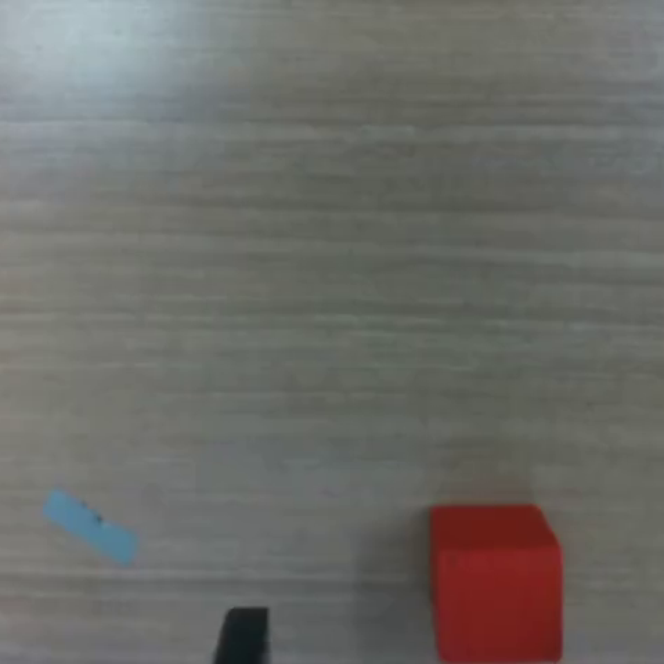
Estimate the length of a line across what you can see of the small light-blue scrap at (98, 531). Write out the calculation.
Real size ≈ 2.4 cm
Endpoints: (47, 498), (133, 554)
Size in the image = sqrt((133 - 47)^2 + (554 - 498)^2) = 103 px
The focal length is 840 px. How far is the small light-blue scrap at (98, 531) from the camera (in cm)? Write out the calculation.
Distance from the camera = focal length * real size / size in the image = 840 * 2.4 / 103 = 19.6 cm
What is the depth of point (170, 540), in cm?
20.1
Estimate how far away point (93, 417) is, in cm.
19.6
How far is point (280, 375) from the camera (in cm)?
19.3
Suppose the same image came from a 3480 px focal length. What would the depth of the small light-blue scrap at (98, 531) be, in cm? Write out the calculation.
Distance from the camera = focal length * real size / size in the image = 3480 * 2.4 / 103 = 81.1 cm
